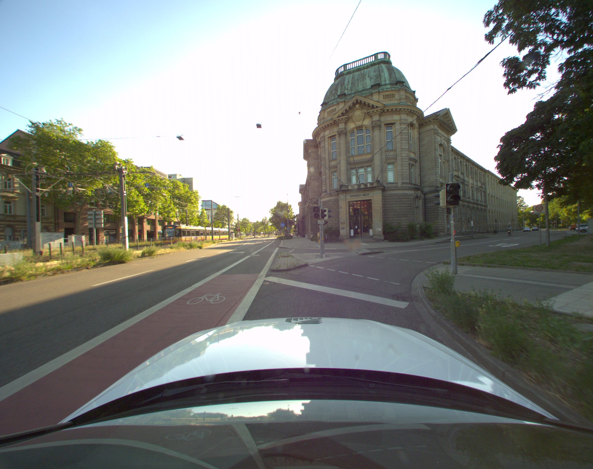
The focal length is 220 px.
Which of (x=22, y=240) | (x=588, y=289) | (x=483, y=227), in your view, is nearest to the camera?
(x=588, y=289)

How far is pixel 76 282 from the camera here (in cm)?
733

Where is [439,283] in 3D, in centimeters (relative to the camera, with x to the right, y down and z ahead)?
(330, 117, 527)

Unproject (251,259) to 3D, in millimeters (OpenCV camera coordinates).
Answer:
(-2968, 1574, 13383)

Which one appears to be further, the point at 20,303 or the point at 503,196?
the point at 503,196

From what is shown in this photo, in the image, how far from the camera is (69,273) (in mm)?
9068

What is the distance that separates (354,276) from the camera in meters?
7.78

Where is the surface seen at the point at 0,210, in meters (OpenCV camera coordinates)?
(-45.84, -3.48, 33.87)

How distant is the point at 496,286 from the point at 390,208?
2464 centimetres

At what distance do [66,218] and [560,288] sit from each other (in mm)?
68198

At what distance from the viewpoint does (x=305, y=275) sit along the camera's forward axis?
8.03m

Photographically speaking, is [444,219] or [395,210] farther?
[444,219]

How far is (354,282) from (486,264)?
6.04 meters

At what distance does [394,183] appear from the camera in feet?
96.3

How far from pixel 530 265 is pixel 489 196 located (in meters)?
62.3

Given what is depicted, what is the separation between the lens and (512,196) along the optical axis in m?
77.9

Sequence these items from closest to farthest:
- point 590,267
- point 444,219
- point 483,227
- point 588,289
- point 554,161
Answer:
point 588,289
point 590,267
point 554,161
point 444,219
point 483,227

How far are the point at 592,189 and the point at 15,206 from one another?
69.5 metres

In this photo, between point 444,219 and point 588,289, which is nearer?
point 588,289

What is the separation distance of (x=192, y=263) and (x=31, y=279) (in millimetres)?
5663

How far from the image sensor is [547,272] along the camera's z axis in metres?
6.94

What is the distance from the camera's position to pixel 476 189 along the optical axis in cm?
4852

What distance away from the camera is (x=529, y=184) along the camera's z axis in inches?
601
